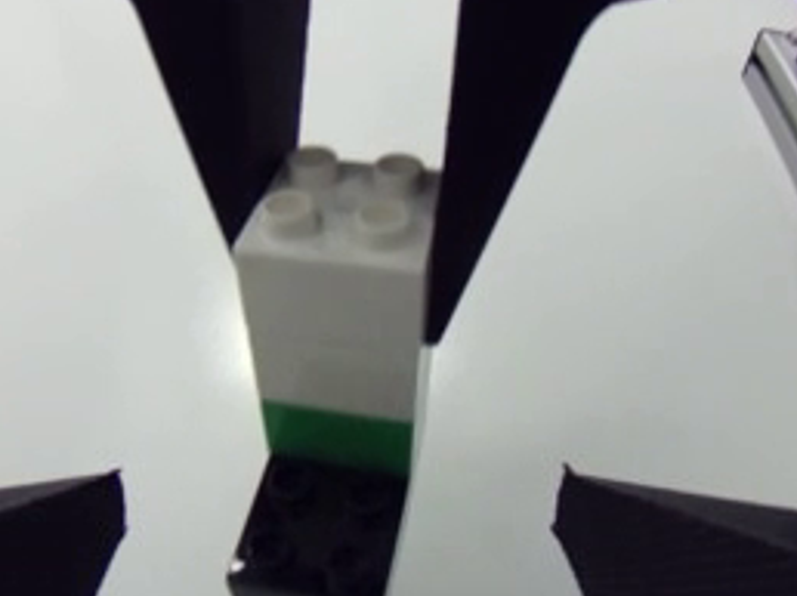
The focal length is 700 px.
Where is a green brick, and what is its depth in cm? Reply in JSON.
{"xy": [350, 440], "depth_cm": 13.6}
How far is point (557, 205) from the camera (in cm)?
31.1
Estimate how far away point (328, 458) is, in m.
0.142
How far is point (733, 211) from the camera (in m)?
0.305
